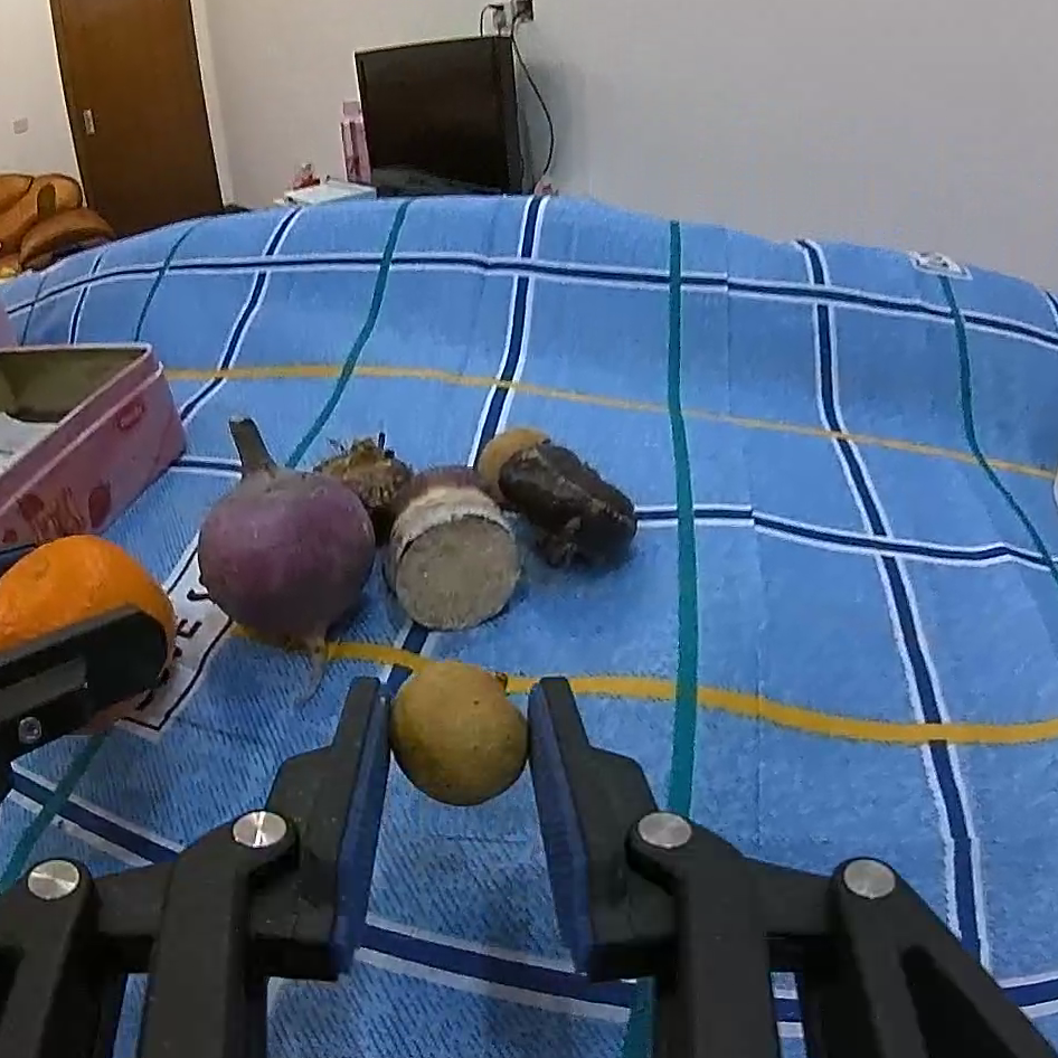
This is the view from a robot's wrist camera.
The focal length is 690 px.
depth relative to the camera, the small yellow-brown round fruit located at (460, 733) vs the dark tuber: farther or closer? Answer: closer
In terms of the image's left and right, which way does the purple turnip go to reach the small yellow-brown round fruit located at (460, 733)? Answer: right
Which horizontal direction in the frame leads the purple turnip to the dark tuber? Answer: right
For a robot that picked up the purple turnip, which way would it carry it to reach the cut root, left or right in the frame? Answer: right
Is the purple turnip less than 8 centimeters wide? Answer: yes
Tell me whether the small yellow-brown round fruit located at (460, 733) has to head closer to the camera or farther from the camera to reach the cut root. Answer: farther
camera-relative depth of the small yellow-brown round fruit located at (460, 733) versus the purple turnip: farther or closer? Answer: closer
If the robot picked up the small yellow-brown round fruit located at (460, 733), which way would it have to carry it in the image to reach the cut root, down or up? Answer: up
